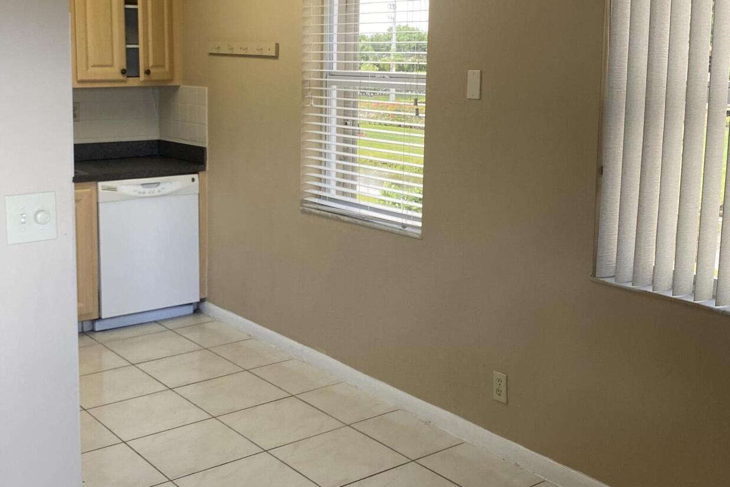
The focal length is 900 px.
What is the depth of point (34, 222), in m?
2.467
